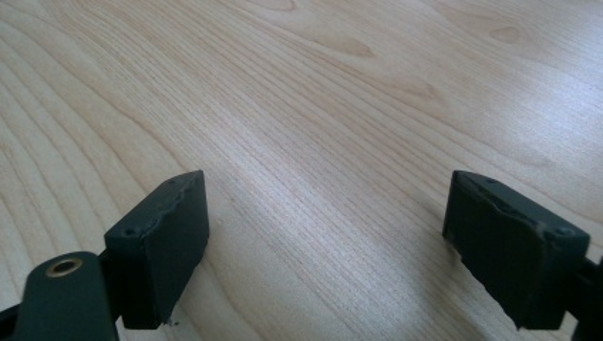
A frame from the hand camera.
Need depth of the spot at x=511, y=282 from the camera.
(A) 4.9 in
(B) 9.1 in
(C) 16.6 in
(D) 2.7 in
(D) 2.7 in
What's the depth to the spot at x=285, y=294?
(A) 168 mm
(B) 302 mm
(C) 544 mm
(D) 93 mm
(D) 93 mm
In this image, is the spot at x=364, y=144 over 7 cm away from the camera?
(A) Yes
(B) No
(A) Yes
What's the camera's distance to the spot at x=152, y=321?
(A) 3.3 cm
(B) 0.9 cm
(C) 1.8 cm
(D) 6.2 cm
(D) 6.2 cm
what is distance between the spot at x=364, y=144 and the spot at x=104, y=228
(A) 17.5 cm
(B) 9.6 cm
(B) 9.6 cm
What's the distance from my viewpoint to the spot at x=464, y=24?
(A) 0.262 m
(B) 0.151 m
(B) 0.151 m
